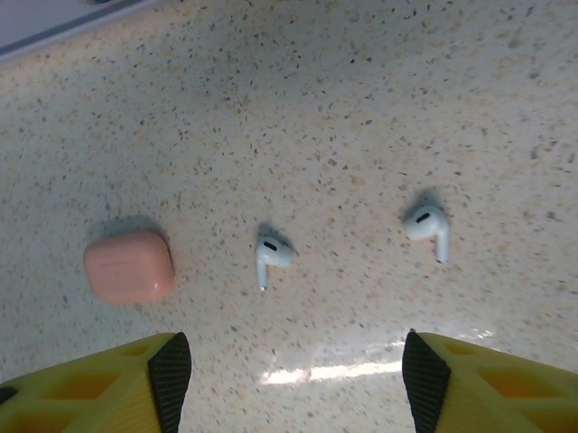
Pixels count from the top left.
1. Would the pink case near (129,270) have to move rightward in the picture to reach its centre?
yes
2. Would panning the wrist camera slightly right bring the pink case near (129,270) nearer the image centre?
no
